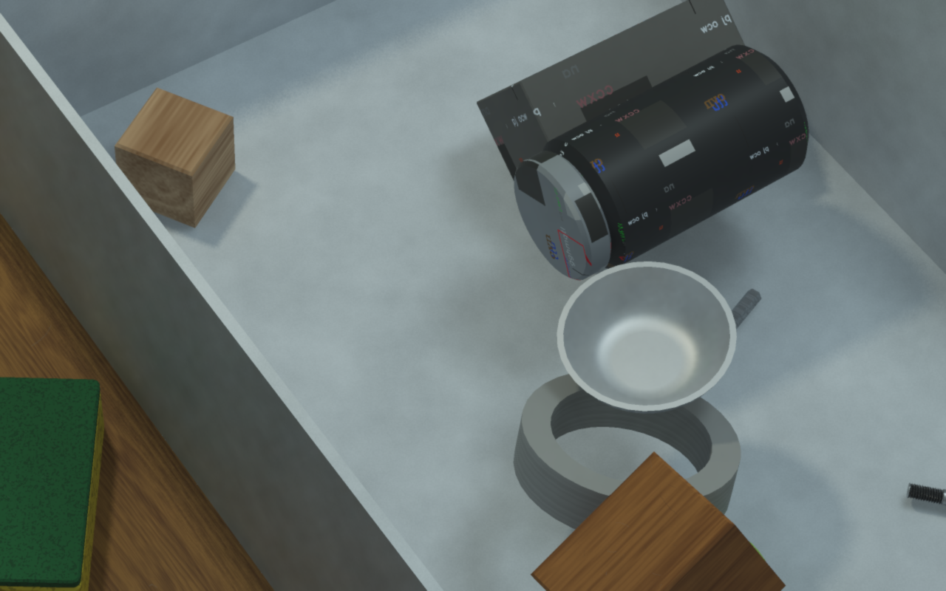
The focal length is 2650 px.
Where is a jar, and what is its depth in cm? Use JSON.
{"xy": [662, 162], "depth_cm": 127.4}
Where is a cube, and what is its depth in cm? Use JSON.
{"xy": [177, 155], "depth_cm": 135.0}
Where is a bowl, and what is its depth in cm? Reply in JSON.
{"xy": [647, 337], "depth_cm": 126.4}
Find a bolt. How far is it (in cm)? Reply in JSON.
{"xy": [927, 493], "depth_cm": 128.9}
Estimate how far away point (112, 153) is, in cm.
140.8
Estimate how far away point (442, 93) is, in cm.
144.4
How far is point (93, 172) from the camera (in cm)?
120.4
